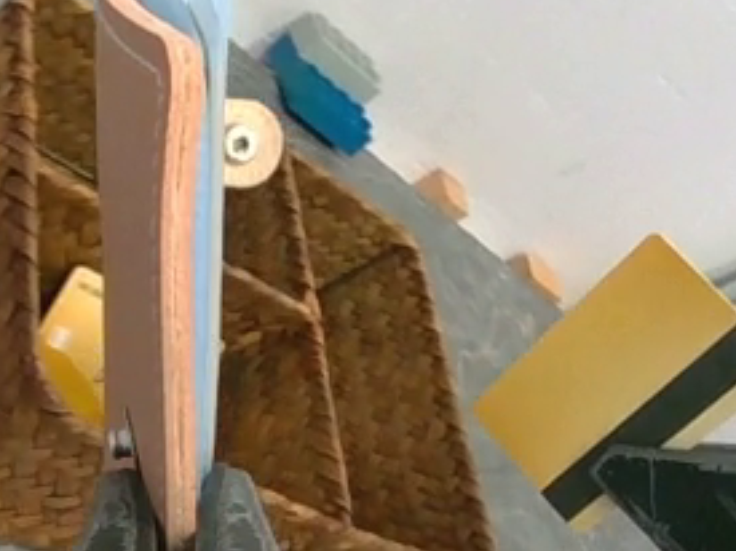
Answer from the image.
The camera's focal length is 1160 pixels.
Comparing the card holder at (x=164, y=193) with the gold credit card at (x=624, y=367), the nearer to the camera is the card holder.
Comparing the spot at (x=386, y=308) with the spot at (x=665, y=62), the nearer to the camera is the spot at (x=386, y=308).
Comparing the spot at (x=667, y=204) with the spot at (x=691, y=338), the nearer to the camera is the spot at (x=691, y=338).
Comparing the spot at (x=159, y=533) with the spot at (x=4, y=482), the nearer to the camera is the spot at (x=159, y=533).
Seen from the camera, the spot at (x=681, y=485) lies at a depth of 34.5 cm.
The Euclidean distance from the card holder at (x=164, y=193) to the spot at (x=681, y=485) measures 27.3 cm.
